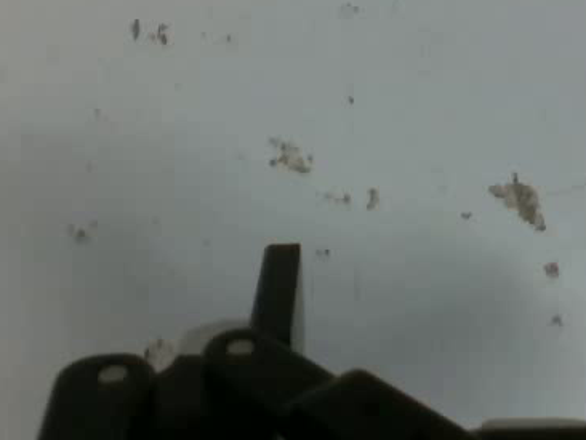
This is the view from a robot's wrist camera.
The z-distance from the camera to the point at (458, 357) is 22.8cm.
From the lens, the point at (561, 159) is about 23.4cm away.
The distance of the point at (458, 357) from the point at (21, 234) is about 11.0cm.
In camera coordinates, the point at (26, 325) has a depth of 24.0cm.
